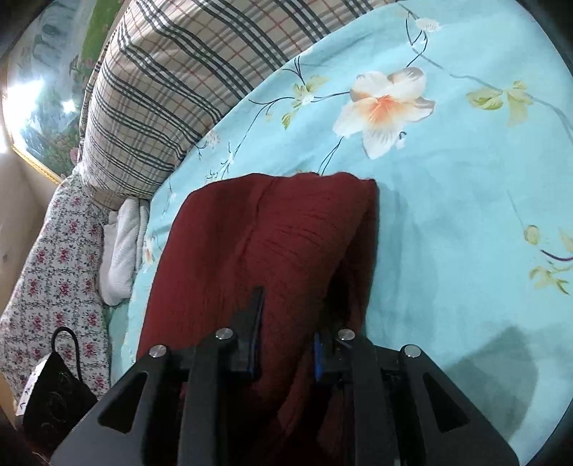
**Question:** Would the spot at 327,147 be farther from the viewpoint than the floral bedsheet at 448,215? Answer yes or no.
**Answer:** Yes.

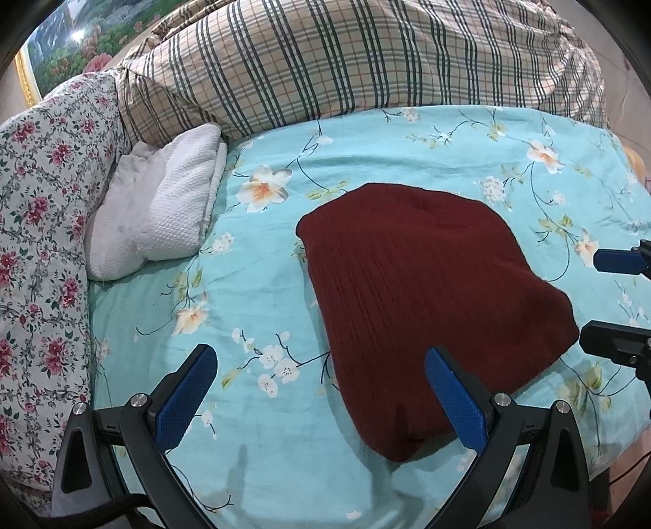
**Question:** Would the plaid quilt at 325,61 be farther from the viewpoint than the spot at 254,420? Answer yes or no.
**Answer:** Yes.

